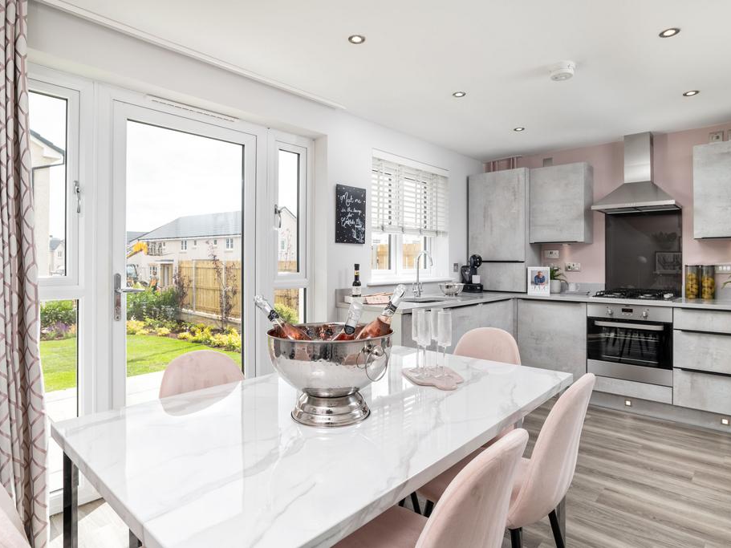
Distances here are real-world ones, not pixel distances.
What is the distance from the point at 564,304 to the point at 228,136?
3.17 metres

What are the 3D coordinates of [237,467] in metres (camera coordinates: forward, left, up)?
(0.96, 0.28, -0.42)

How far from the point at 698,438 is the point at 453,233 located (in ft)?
8.67

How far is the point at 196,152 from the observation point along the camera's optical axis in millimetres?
2751

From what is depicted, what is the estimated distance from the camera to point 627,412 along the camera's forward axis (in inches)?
146

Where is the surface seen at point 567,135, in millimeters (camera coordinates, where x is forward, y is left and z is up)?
(4109, -1865, 1280)

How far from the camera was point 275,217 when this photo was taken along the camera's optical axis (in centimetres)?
314

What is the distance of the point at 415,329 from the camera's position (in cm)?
172

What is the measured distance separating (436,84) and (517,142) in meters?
1.75

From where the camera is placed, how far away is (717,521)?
2123 mm

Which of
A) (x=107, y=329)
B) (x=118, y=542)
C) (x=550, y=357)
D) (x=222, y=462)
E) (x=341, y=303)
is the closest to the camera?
(x=222, y=462)

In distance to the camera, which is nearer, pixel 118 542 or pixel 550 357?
pixel 118 542

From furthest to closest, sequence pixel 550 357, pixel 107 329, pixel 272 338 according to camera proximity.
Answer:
pixel 550 357, pixel 107 329, pixel 272 338

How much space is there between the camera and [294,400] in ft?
4.65

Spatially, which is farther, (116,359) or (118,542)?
(116,359)

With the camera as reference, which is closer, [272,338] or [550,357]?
[272,338]

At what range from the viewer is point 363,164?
3.63 metres

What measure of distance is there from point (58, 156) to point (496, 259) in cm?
385

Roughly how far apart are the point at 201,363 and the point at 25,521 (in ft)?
3.90

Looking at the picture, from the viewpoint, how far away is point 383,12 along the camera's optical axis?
2086 mm

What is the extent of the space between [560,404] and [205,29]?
2306mm

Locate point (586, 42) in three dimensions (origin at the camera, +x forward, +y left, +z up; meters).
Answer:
(2.38, -1.18, 1.23)

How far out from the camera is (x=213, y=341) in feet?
9.41
